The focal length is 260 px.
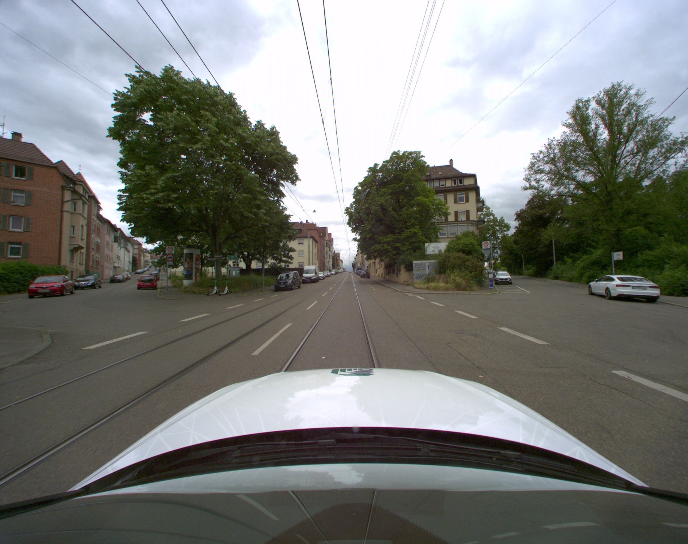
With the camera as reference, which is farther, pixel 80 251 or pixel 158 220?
pixel 80 251

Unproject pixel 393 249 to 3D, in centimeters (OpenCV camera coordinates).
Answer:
(547, -257, 3163)

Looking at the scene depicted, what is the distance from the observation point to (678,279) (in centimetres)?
1547

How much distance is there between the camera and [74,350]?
214 inches

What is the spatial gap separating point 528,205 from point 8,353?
63086 mm

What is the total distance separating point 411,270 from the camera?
28.6m

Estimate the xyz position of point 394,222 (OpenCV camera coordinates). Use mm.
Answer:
(5664, -5853, 31862)

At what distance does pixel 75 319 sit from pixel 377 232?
27.2 metres

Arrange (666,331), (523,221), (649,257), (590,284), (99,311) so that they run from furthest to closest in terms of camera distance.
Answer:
(523,221), (649,257), (590,284), (99,311), (666,331)

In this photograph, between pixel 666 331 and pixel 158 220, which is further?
pixel 158 220

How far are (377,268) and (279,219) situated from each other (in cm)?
3195

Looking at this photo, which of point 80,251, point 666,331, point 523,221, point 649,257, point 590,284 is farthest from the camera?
point 523,221

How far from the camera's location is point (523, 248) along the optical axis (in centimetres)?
5466

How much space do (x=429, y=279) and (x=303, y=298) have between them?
39.7 feet

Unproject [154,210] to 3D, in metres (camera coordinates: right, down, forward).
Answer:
(-12.48, -3.79, 16.51)

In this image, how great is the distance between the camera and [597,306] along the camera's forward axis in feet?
36.8

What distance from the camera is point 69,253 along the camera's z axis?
32.4 metres

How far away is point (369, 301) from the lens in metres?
13.7

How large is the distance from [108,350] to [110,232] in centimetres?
7286

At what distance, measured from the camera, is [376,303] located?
12559 mm

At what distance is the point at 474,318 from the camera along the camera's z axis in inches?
332

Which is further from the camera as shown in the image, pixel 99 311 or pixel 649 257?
pixel 649 257

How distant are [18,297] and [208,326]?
21765mm
